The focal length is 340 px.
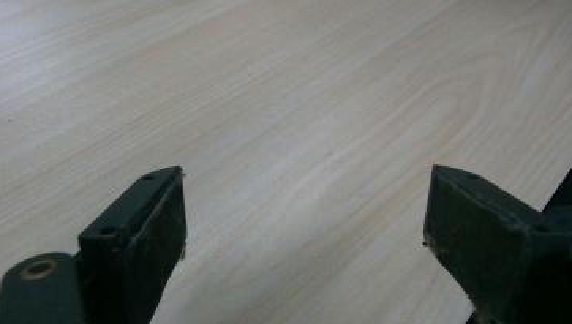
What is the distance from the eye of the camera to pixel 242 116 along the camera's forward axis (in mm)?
163

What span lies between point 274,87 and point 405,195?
82 millimetres

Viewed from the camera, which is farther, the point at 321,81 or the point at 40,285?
the point at 321,81

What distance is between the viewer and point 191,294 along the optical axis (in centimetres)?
11.9

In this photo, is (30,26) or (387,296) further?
(30,26)

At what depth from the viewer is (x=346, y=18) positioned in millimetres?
212

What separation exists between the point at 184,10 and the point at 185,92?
0.212 feet

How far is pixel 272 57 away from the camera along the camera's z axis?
186mm

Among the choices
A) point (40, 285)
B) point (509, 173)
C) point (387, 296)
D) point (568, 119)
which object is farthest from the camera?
point (568, 119)

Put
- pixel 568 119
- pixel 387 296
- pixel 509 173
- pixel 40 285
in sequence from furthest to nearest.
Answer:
pixel 568 119 → pixel 509 173 → pixel 387 296 → pixel 40 285

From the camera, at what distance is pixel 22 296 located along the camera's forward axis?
0.052 metres

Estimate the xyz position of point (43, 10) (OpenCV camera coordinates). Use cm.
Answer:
(-13.4, -8.4, 18.6)

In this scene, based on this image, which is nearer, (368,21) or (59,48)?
(59,48)

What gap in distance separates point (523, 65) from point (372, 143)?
0.400 feet

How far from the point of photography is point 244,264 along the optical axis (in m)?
0.126

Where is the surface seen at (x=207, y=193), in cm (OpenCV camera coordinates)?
(-3.2, 1.3, 14.0)

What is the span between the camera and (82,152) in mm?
143

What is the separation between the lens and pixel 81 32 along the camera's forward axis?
0.590 feet

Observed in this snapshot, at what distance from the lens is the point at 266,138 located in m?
0.157

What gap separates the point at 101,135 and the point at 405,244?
0.448 ft

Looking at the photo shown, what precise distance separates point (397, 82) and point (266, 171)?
0.092m

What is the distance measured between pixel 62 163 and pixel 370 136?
13.6 centimetres

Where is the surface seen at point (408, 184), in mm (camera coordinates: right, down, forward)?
(54, 10, 153)
